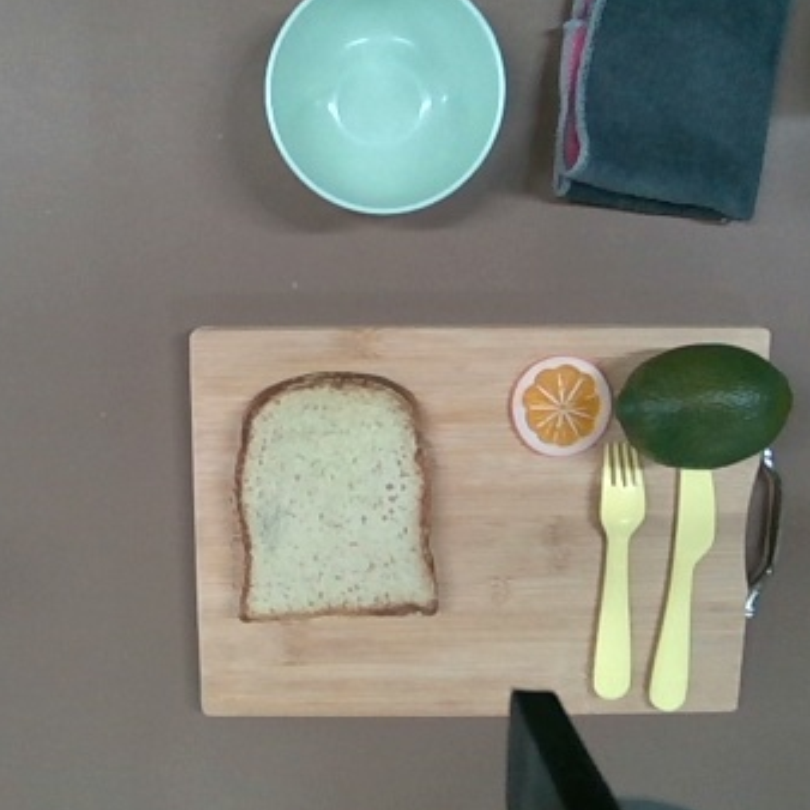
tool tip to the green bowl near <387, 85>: 41 centimeters
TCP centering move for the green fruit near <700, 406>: 22 centimeters right, 1 centimeter up
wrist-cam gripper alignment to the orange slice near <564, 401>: 16 centimeters right, 0 centimeters up
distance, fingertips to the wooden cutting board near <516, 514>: 40 centimeters
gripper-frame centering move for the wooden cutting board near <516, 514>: 14 centimeters right, 7 centimeters down
